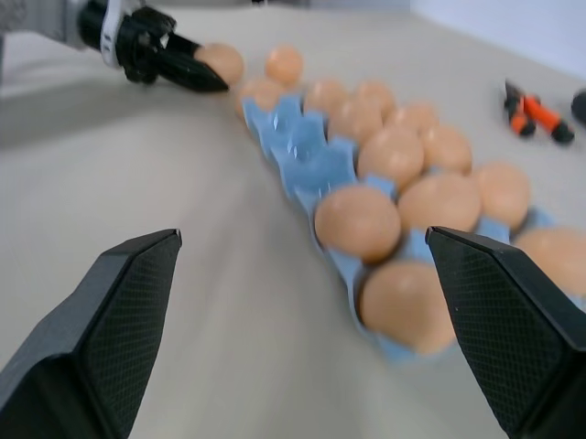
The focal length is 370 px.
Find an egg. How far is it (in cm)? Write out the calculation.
Location: (357, 219)
Endpoints: (318, 205), (399, 236)
Apparent size = sqrt((399 - 318)^2 + (236 - 205)^2) = 87 px
Physical size: about 4.5 cm
Distance from the camera = focal length * physical size / apparent size = 370 * 4.5 / 87 = 19.1 cm
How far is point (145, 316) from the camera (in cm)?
7.7
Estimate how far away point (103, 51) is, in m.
0.33
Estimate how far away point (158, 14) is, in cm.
34.0
